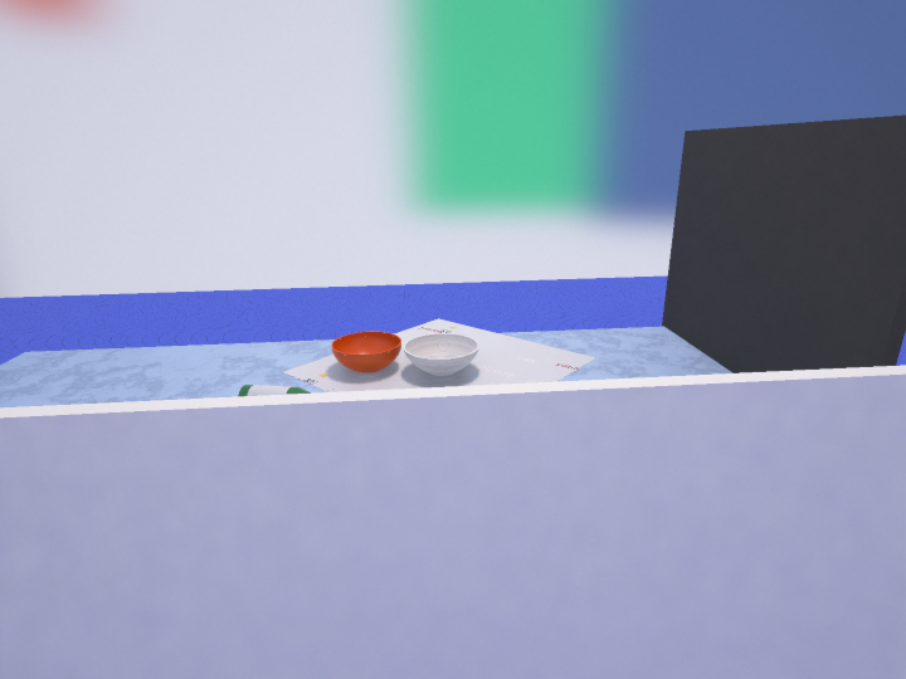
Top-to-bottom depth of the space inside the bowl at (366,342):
0.050 meters
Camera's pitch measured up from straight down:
71°
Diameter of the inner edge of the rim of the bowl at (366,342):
0.129 meters
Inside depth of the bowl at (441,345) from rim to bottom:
0.044 meters
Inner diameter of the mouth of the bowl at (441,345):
0.137 meters
